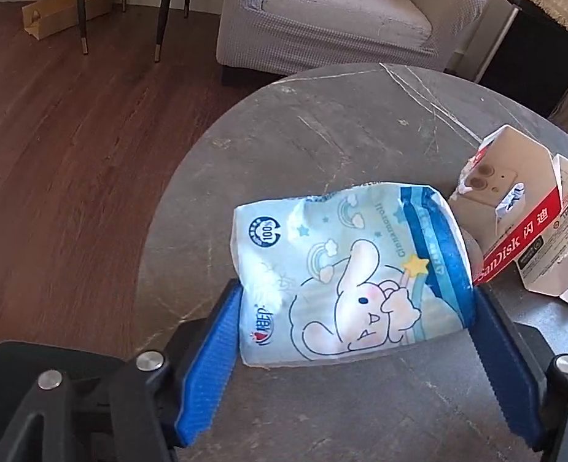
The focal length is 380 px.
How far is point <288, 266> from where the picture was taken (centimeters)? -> 12.0cm
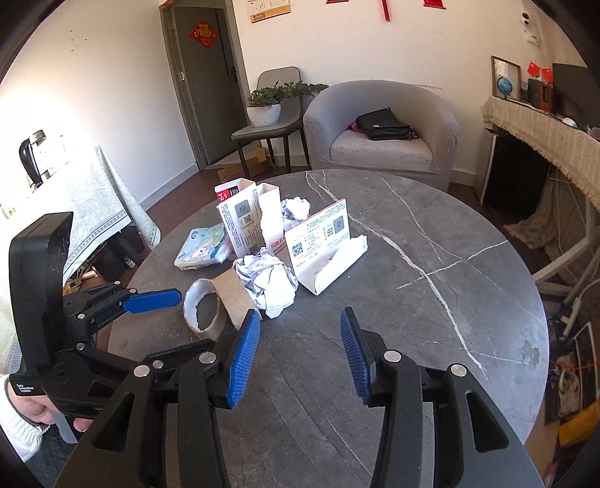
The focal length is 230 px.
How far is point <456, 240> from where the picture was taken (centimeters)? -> 21.6cm
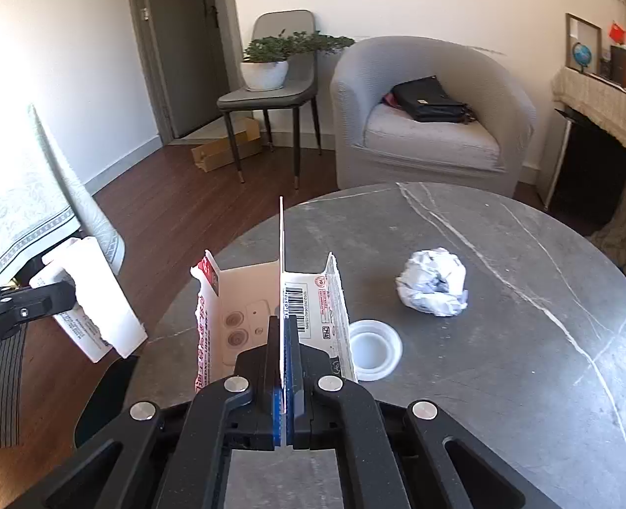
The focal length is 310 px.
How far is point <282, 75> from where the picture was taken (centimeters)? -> 121.1cm
